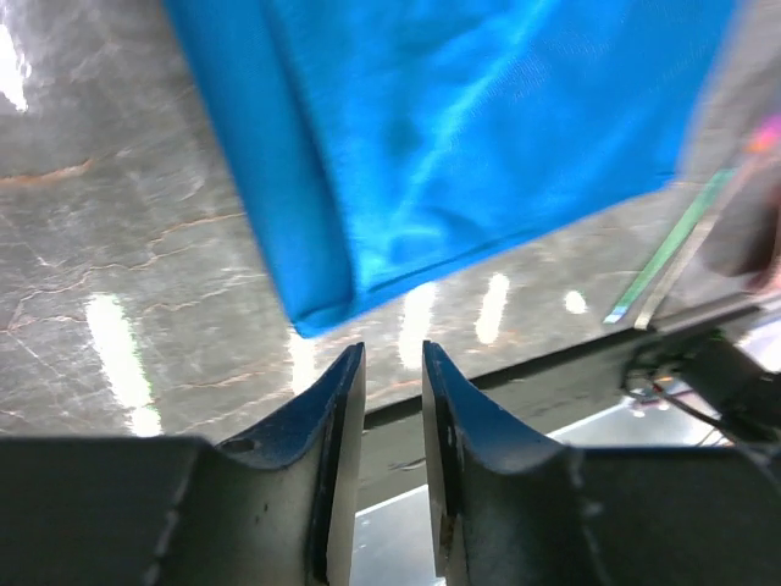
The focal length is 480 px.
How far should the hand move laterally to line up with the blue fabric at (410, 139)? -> 7 mm to the right
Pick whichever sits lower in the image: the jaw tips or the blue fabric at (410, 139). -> the jaw tips
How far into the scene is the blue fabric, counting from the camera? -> 188 mm
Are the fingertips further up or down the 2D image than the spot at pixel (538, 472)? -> up
